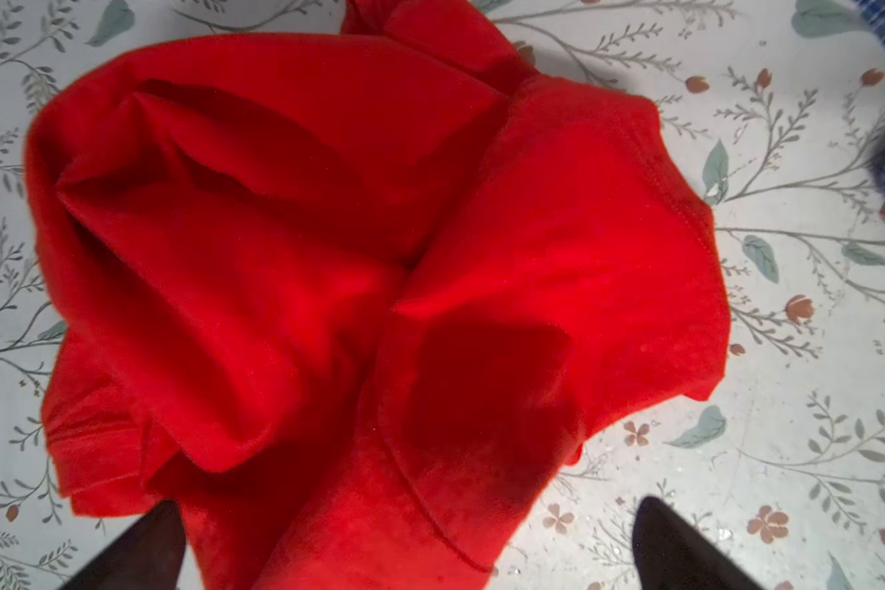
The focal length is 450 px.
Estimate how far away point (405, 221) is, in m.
0.19
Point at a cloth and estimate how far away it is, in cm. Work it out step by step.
Pixel: (381, 262)
Opposite edges: (42, 415), (712, 225)
Apparent size = √((712 − 42)² + (415 − 225)²) = 696 px
Actual size ≈ 27.5 cm
Distance = focal length × actual size ÷ apparent size = 450 × 27.5 ÷ 696 = 17.8 cm
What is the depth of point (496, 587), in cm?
22.9
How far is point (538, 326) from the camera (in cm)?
14.9
